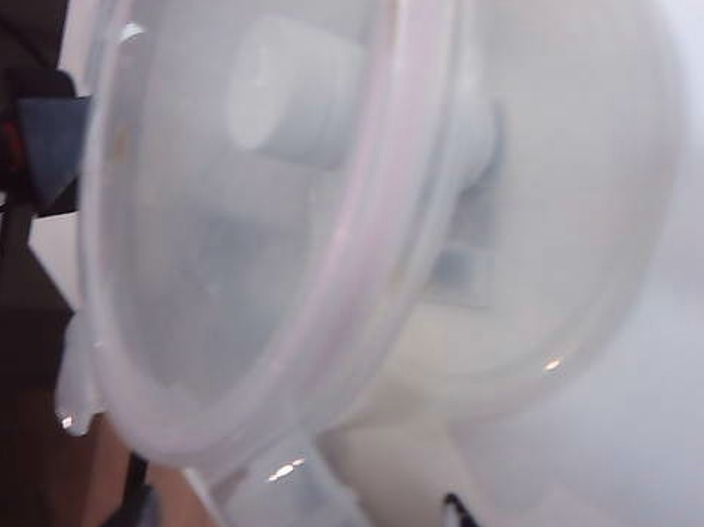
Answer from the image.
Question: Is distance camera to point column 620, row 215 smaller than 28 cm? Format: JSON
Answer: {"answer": true}

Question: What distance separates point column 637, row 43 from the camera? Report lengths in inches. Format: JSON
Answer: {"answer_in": 6.1}

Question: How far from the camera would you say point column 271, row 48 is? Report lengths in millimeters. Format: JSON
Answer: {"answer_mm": 158}

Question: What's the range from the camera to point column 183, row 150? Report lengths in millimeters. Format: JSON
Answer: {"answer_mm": 216}

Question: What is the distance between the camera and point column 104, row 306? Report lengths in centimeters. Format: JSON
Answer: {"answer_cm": 18.6}

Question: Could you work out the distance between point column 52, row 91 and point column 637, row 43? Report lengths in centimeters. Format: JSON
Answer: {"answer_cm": 21.5}

